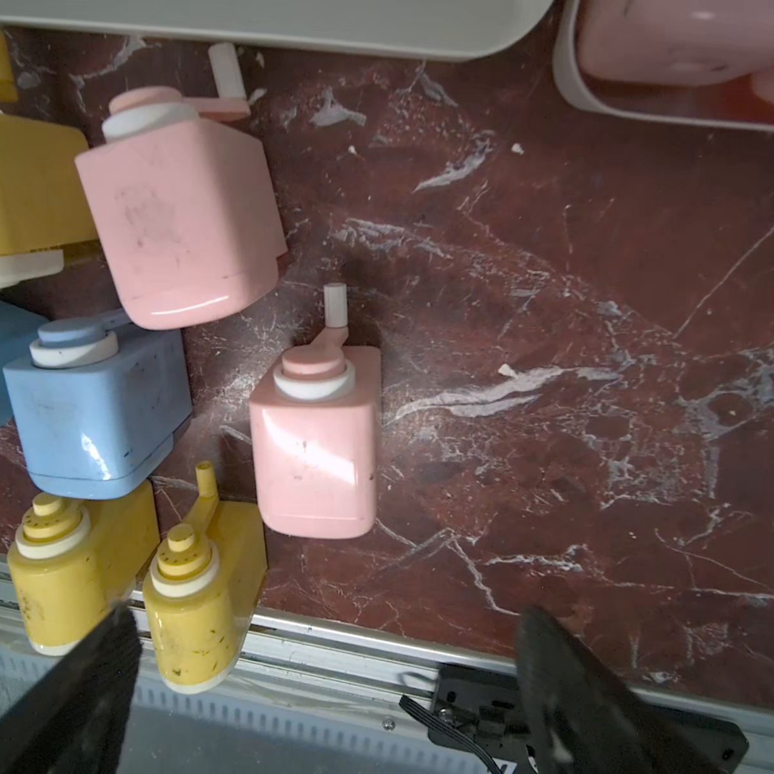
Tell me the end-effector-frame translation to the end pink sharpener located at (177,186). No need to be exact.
It's 5 cm to the left, 8 cm up and 10 cm forward in the gripper's frame.
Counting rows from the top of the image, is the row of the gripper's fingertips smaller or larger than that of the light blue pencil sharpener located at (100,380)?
The row number is larger for the gripper's fingertips.
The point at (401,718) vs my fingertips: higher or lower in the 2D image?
In the 2D image, the point at (401,718) appears lower than the fingertips.
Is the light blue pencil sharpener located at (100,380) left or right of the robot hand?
The answer is left.
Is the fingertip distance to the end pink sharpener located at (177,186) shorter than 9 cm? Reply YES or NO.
NO
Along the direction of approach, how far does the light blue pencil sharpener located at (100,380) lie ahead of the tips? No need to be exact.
About 10 cm along the axis.
